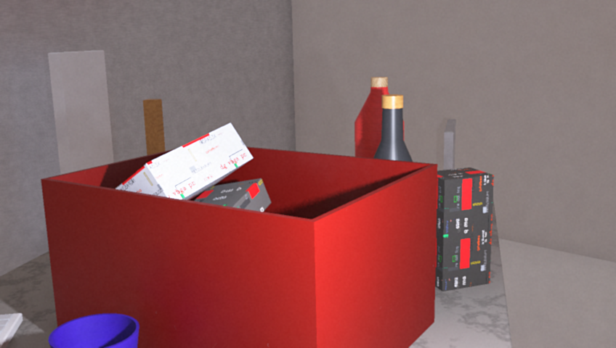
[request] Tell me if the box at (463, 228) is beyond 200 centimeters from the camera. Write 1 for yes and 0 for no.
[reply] 0
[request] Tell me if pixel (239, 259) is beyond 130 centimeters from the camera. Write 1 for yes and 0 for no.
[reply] 0
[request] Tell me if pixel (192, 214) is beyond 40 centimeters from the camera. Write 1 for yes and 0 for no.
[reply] 1
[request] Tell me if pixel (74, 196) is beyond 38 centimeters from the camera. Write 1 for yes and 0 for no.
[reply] 1
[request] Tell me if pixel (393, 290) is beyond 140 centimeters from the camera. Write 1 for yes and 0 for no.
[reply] 0
